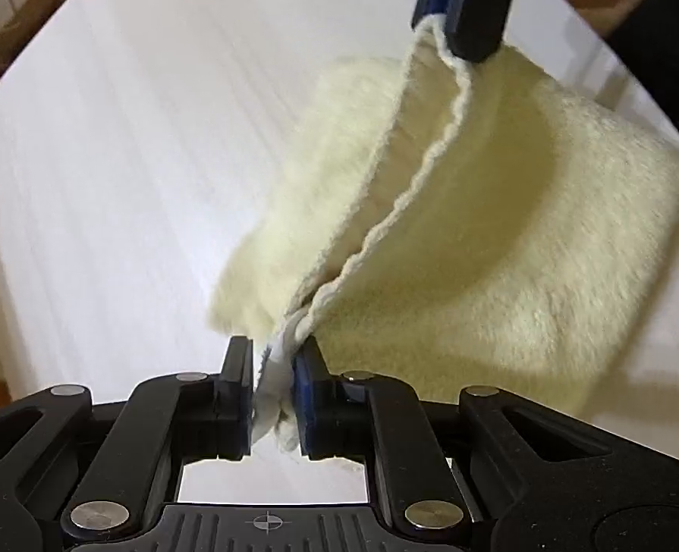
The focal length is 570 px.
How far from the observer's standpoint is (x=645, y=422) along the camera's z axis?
0.180 meters

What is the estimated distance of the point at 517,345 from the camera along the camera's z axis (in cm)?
19.3

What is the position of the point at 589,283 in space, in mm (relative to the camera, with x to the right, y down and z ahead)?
(89, 5, 188)

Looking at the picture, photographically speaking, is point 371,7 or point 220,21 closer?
point 371,7

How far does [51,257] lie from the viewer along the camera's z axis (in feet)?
1.040

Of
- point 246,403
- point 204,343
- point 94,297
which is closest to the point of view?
point 246,403

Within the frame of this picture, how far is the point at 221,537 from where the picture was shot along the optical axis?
5.9cm

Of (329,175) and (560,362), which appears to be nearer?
(560,362)

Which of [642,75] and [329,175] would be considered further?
[642,75]

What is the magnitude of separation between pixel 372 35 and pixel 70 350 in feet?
0.781

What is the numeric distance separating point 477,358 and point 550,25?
134 millimetres

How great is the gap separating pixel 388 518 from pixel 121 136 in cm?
28.7

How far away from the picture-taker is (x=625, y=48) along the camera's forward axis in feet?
1.101

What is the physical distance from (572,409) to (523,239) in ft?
0.210

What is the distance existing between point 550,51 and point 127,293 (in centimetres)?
23.6

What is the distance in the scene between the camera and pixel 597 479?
0.069 metres

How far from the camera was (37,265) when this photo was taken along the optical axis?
0.322 m

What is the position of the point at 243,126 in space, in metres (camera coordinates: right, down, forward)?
(-0.045, -0.072, 0.263)

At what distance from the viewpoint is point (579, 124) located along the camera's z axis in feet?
0.617

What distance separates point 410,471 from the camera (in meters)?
0.075

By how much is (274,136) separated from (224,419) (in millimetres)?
179

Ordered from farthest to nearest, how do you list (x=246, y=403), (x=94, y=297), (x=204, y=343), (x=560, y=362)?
1. (x=94, y=297)
2. (x=204, y=343)
3. (x=560, y=362)
4. (x=246, y=403)

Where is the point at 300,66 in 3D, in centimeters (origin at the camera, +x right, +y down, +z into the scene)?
(-1.7, -9.8, 25.3)
